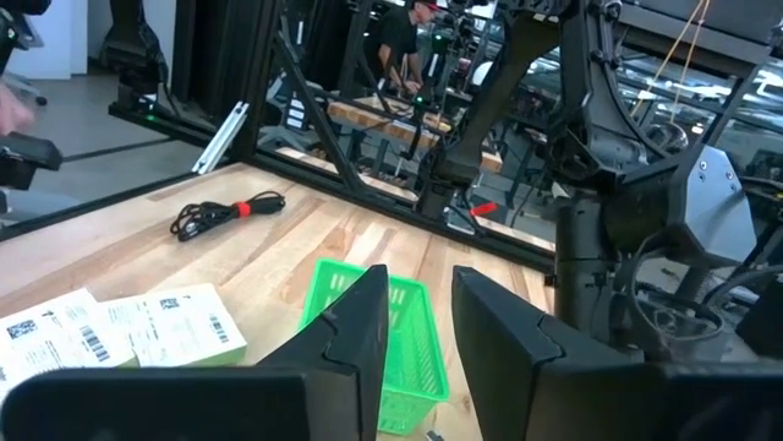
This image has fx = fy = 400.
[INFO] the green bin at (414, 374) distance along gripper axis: 173 millimeters
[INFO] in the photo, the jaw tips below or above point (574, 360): above
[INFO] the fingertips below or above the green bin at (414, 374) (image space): above
